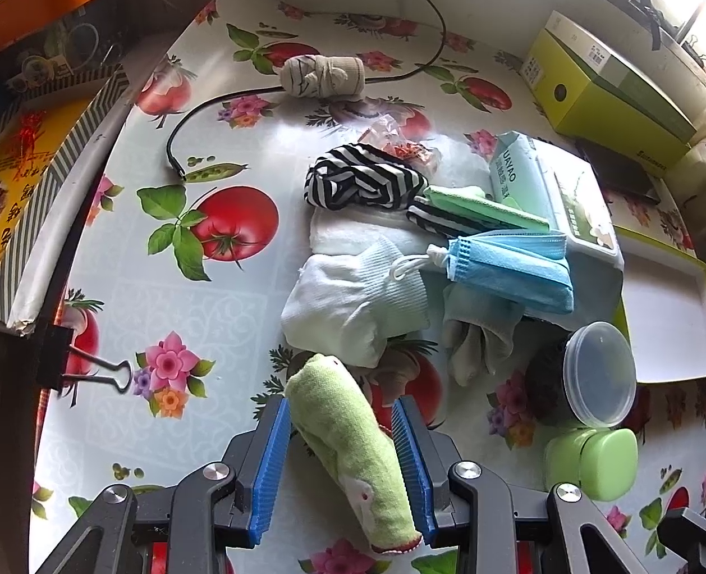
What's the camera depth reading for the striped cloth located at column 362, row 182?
Around 22.7 cm

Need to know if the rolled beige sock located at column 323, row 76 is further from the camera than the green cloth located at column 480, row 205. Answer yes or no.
Yes

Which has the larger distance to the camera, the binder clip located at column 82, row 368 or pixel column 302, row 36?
Pixel column 302, row 36

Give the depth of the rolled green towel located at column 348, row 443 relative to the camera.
Around 15.3 cm

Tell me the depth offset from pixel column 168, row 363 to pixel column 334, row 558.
Around -3.4 cm

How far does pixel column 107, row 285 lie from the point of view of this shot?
Around 21.5 cm

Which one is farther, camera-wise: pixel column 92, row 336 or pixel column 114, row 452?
Pixel column 92, row 336

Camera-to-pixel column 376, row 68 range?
Around 35.3 cm

